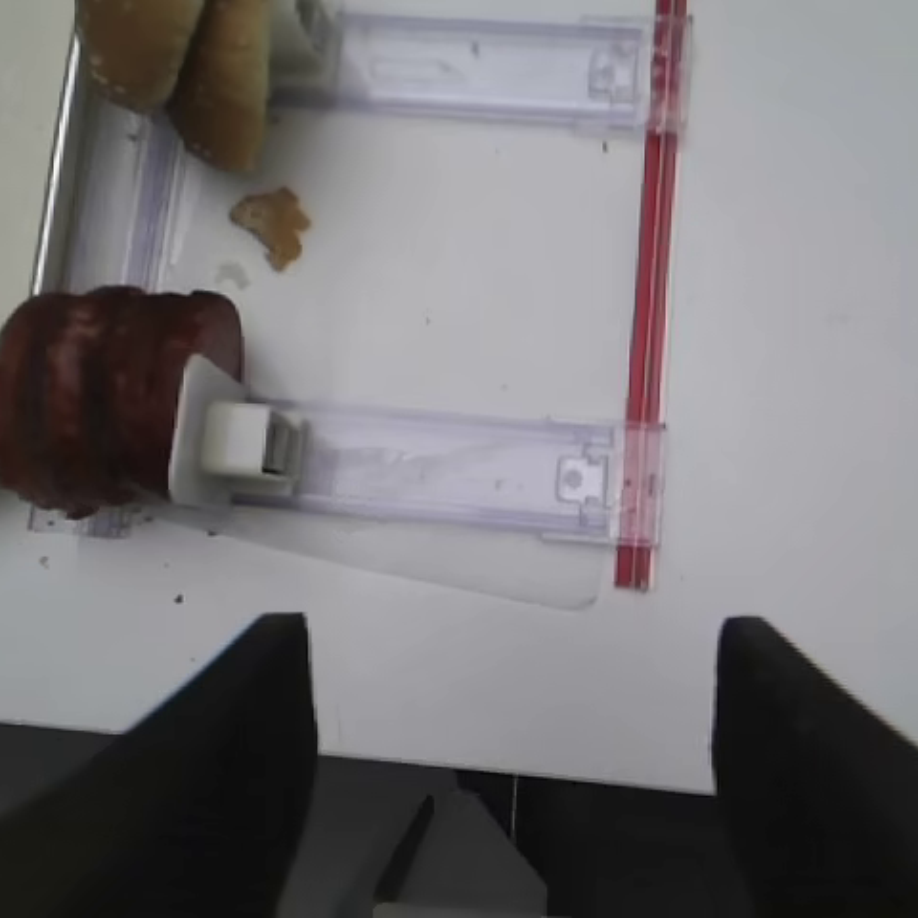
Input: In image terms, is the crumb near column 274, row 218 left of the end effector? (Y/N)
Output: Y.
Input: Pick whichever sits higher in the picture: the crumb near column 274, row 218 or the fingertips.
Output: In the picture, the crumb near column 274, row 218 appears higher than the fingertips.
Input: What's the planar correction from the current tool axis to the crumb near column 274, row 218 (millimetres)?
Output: It's 76 mm left and 27 mm up.
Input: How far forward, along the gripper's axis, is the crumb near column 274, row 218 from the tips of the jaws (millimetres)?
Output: 207 mm from the fingertips.
